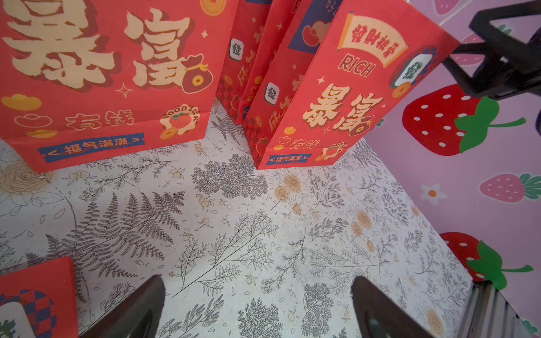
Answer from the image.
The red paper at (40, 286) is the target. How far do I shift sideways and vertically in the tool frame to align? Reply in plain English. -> The in-plane displacement from the gripper axis to the red paper at (40, 286) amounts to 7.9 inches left and 2.8 inches down.
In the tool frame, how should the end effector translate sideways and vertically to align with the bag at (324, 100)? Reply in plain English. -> To center the bag at (324, 100) on the tool axis, the gripper moves 3.2 inches right and 2.3 inches up.
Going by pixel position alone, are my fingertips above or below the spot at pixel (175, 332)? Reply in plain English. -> In the photo, the fingertips are above the spot at pixel (175, 332).
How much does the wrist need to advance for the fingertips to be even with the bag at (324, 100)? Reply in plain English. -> The along-axis distance from the fingertips to the bag at (324, 100) works out to 8.2 inches.
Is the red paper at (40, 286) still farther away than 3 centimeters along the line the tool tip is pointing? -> yes
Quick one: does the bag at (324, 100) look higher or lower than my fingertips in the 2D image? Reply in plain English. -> The bag at (324, 100) is higher in the 2D image.
